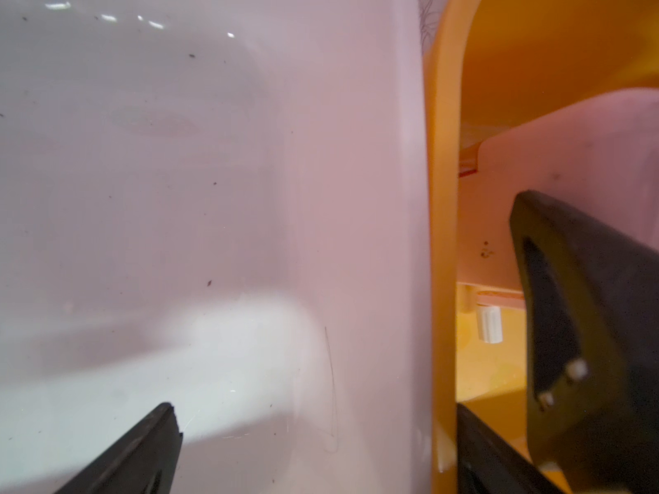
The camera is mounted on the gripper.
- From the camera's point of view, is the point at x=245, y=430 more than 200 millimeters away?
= No
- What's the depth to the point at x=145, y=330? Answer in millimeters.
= 111
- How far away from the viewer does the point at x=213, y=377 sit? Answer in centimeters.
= 12.1
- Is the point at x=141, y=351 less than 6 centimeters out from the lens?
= No
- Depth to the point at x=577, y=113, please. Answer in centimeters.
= 9.9
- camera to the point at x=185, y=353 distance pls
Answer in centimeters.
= 11.6
